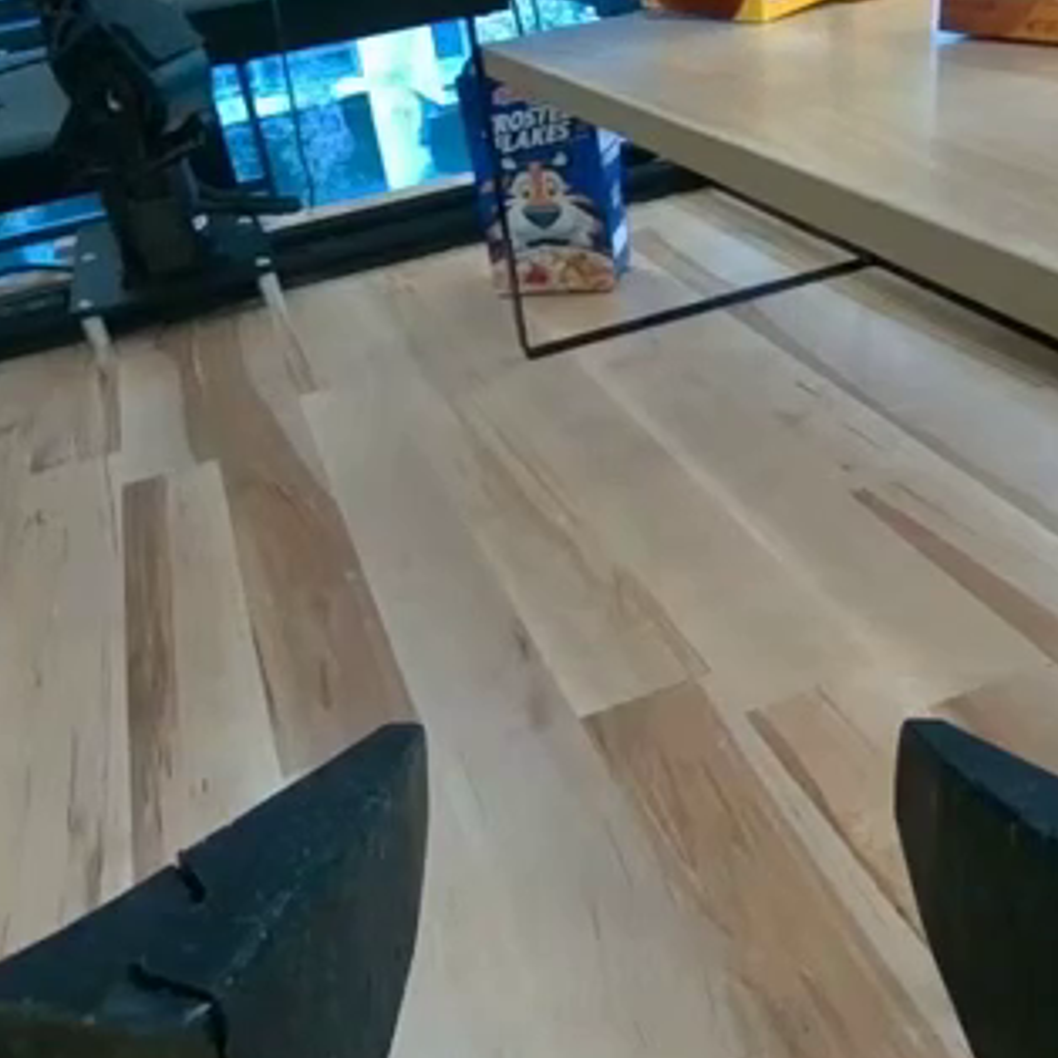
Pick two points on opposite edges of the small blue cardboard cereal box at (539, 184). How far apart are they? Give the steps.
Real size ≈ 8.0 cm
Edge pixels: (476, 189), (621, 178)
Size in the image = √((621 - 476)² + (189 - 178)²) = 145 px
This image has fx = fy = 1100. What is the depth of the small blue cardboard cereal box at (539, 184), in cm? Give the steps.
Distance = focal length · real size / size in the image = 1100 · 8.0 / 145 = 60.7 cm
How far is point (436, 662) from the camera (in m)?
0.36
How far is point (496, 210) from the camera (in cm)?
60.7
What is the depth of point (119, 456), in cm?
52.8
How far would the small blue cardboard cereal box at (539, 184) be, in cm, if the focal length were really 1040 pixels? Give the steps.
Distance = focal length · real size / size in the image = 1040 · 8.0 / 145 = 57.4 cm
